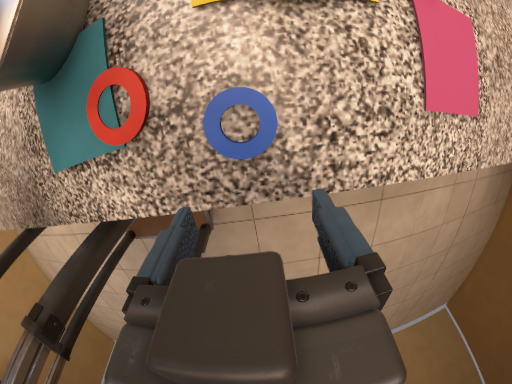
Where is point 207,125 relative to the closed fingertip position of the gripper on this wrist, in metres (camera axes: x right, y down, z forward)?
(-0.045, -0.083, 0.032)

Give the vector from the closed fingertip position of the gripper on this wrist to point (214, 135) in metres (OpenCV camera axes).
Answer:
(-0.039, -0.074, 0.037)

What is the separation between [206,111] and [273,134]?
0.07 m

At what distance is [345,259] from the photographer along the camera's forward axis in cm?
8.4

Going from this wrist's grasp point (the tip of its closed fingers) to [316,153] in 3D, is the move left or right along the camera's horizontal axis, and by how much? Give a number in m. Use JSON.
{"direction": "right", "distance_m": 0.069}

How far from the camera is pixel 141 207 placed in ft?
0.79

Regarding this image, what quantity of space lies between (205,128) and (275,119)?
7.0 cm

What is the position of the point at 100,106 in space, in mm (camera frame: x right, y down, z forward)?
(-182, -100, 172)

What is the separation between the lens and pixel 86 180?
0.727 ft

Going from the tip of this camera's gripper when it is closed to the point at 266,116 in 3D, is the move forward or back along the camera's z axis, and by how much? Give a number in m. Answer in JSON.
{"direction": "forward", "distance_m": 0.029}

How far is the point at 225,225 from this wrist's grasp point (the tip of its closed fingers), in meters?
1.09

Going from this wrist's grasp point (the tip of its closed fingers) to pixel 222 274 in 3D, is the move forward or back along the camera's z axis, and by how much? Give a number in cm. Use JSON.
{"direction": "back", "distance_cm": 10.9}

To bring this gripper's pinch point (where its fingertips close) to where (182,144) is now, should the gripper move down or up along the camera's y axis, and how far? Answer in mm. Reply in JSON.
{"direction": "up", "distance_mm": 69}

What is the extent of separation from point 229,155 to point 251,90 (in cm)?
6.9

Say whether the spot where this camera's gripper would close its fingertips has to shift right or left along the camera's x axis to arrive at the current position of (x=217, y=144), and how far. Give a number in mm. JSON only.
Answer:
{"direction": "left", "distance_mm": 36}

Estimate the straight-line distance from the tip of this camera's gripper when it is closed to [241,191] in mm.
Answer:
78

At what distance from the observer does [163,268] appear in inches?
3.76

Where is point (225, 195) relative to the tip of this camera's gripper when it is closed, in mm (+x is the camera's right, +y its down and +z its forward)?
(-33, -13, 77)

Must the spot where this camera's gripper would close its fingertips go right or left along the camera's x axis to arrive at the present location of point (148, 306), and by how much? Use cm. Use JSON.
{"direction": "left", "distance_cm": 3.9}

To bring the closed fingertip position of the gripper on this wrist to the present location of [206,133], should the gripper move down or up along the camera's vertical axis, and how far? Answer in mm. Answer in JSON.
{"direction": "up", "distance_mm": 76}
